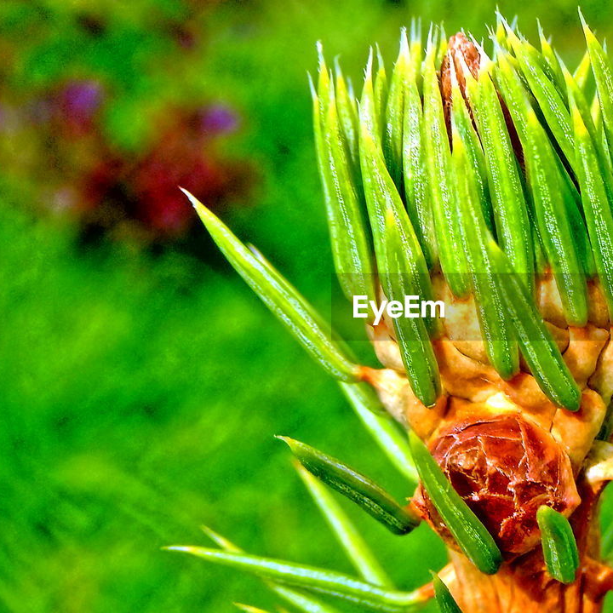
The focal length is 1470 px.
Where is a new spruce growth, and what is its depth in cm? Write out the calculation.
Location: (518, 327)
Opposite edges: (490, 33), (550, 605)
Size in the image = sqrt((550 - 490)^2 + (605 - 33)^2) = 575 px
Physical size ≈ 3.7 cm
Depth = focal length * physical size / size in the image = 1470 * 3.7 / 575 = 9.5 cm
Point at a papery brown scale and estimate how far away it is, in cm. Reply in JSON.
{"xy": [503, 477], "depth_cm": 9.4}
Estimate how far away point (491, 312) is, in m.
0.090
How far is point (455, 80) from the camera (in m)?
0.092
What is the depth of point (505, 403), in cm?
9.7
